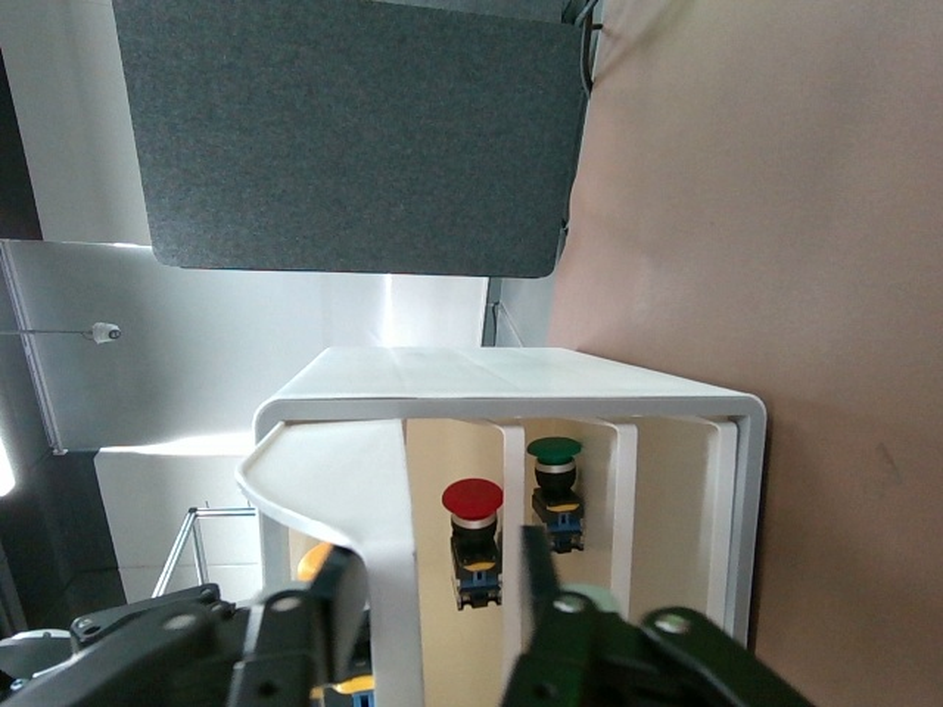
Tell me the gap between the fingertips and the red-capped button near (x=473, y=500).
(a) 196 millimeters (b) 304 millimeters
a
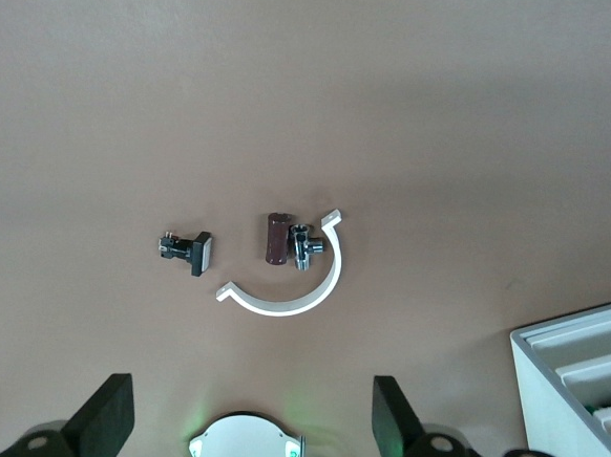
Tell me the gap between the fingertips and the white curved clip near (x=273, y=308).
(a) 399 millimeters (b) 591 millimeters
a
